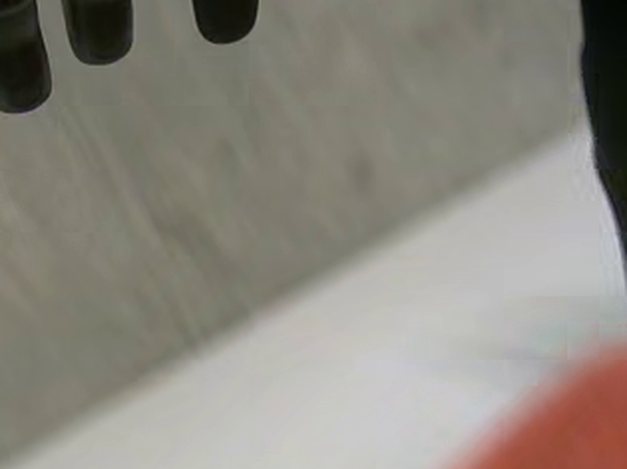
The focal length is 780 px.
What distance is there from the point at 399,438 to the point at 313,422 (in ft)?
0.235

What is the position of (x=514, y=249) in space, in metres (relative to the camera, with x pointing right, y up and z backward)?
(0.154, -0.013, -0.618)

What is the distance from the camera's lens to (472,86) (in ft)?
2.651

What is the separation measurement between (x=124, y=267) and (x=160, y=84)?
156 millimetres

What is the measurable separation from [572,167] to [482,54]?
148mm

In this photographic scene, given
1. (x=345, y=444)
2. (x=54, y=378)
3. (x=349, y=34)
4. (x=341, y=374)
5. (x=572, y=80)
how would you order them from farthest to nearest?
(x=572, y=80) → (x=349, y=34) → (x=54, y=378) → (x=341, y=374) → (x=345, y=444)

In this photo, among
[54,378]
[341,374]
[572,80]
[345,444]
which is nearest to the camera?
[345,444]

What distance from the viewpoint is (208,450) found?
49.9 cm

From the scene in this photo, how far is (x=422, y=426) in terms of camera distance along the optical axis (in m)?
0.429

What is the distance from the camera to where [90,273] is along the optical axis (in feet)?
2.103

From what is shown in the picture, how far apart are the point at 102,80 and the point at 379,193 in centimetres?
27.7

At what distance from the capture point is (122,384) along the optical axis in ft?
2.151

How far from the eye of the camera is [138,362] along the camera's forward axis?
66.2 centimetres

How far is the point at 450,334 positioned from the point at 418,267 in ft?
0.501

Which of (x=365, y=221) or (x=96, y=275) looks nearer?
(x=96, y=275)

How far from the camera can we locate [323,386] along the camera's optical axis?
52.2cm

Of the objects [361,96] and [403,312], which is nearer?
[403,312]

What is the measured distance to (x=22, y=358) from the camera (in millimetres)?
617

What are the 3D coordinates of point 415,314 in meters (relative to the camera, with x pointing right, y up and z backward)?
(0.073, -0.060, -0.574)

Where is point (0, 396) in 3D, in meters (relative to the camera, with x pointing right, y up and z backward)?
(-0.255, -0.132, -0.610)

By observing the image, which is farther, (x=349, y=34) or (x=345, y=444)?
(x=349, y=34)

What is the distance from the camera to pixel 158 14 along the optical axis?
26.03 inches

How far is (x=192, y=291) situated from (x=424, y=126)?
0.924 ft
